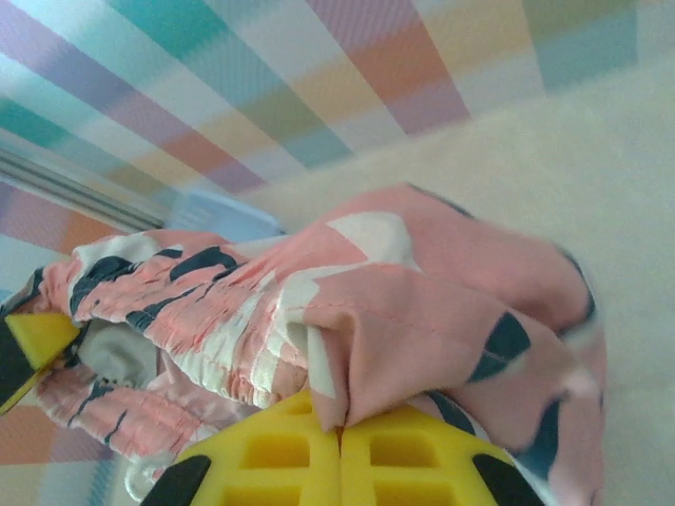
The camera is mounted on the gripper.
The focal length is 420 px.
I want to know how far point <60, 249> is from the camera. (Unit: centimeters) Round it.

75 centimeters

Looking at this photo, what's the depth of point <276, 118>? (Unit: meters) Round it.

0.56 meters

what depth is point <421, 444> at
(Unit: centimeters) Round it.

7 centimeters

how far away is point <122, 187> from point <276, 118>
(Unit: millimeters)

387 millimeters

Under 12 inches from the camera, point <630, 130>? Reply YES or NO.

NO

